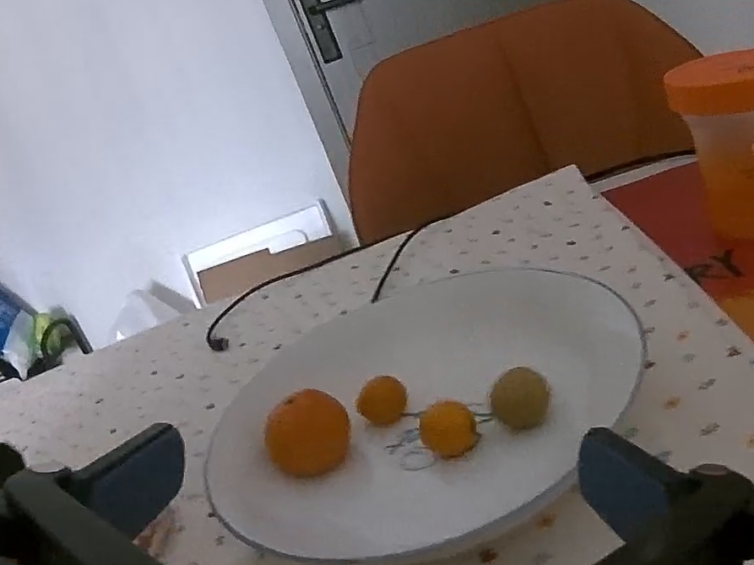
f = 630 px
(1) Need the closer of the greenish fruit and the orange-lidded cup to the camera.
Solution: In this photo, of the greenish fruit and the orange-lidded cup, the one closer to the camera is the greenish fruit.
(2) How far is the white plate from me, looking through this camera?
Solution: Along the camera's viewing axis, the white plate is 265 mm out.
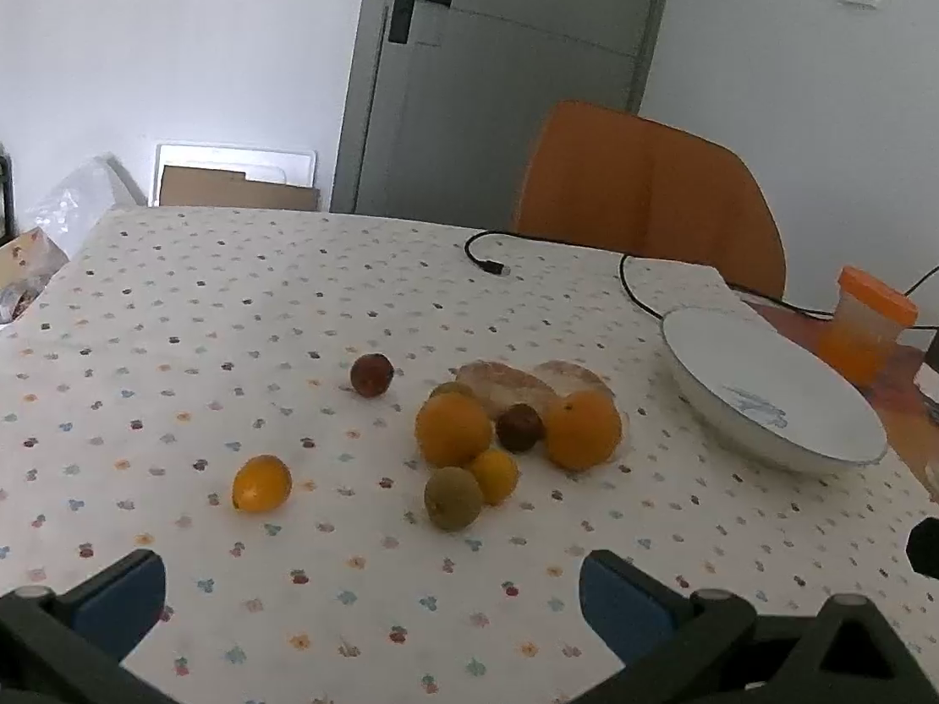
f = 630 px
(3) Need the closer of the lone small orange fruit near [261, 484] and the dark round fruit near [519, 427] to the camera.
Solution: In this photo, of the lone small orange fruit near [261, 484] and the dark round fruit near [519, 427], the one closer to the camera is the lone small orange fruit.
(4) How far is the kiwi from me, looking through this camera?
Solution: Along the camera's viewing axis, the kiwi is 269 mm out.
